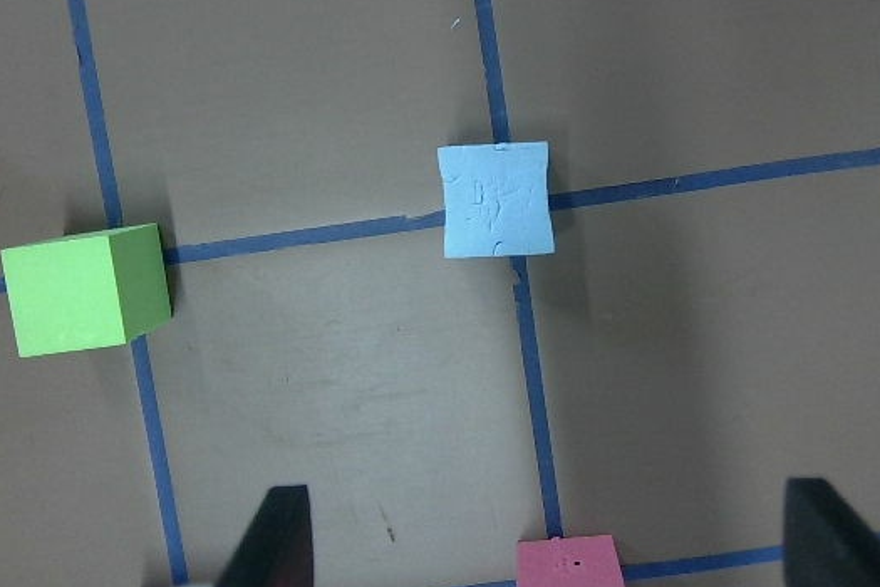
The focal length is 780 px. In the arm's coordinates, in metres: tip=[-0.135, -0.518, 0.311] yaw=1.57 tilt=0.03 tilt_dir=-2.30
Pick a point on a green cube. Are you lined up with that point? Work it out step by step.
Green cube: at (93, 290)
Going straight down, the gripper lands at: (516, 270)
Error right in the image ≈ -0.235 m
Error up in the image ≈ -0.002 m
Image right, in the arm's axes = (cos(yaw), sin(yaw)) = (cos(1.57), sin(1.57)) = (0.001, 1.000)
Image up, in the arm's axes = (-sin(yaw), cos(yaw)) = (-1.000, 0.001)
Move = error right × image right + error up × image up = -0.235 × (0.001, 1.000) + (-0.002) × (-1.000, 0.001) = (0.002, -0.235) m
Goal = tip + move = (-0.135, -0.518) + (0.002, -0.235) = (-0.133, -0.753) m
Length of the move = √(0.002² + (-0.235)²) = 0.235 m
Lined up (within 0.02 m)? 0.235 ≥ 0.02, so no
